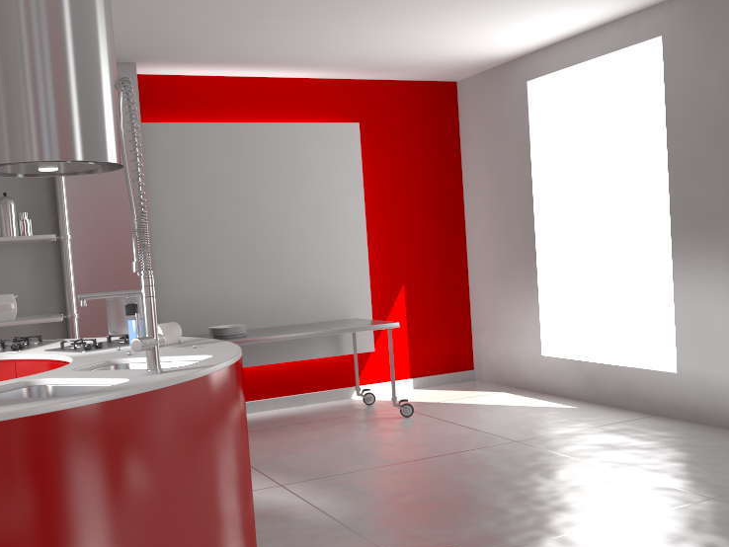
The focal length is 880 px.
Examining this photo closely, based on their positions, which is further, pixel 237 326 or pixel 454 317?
pixel 454 317

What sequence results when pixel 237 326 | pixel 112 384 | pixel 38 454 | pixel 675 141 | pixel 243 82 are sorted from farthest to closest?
pixel 243 82
pixel 237 326
pixel 675 141
pixel 112 384
pixel 38 454

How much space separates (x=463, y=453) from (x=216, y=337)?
6.28ft

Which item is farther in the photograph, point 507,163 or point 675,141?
point 507,163

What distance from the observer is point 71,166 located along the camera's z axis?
381 cm

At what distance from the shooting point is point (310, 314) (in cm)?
671

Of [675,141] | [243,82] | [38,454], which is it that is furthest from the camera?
[243,82]

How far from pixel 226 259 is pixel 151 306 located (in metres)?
3.83

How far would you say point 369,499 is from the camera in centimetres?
422

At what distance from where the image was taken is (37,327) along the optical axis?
5.87 metres

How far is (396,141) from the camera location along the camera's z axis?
7.37 meters

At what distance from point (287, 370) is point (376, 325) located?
3.84ft

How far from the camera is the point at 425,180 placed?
24.6 ft

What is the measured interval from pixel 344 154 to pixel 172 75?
141cm

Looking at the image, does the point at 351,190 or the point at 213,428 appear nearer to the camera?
the point at 213,428

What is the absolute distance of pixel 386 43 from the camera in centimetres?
605

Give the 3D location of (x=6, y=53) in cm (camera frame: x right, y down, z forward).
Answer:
(-141, -87, 350)

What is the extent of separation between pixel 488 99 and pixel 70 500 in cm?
566

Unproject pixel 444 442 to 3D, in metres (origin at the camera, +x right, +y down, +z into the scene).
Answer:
(0.49, 1.04, 5.32)

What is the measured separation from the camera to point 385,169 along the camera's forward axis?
24.0ft

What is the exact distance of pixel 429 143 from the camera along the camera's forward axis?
7.50m

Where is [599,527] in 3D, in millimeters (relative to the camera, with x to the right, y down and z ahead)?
(971, 1052, 3584)

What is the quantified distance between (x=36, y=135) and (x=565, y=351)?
180 inches
